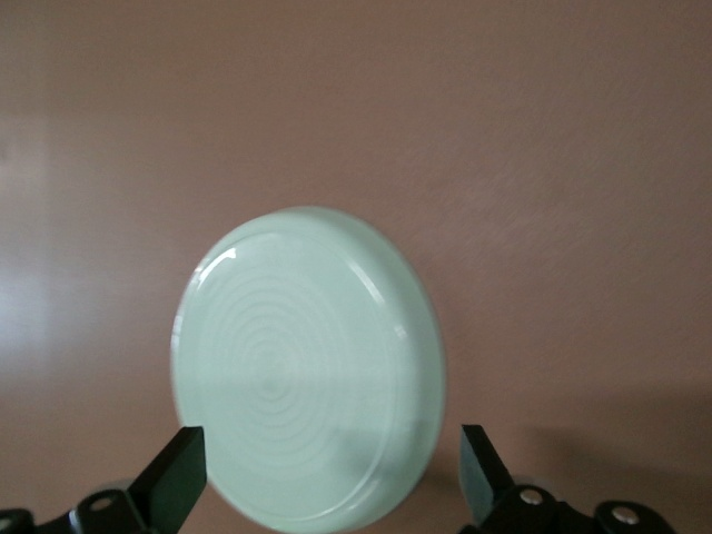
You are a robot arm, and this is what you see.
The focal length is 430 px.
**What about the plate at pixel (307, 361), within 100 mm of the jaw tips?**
yes

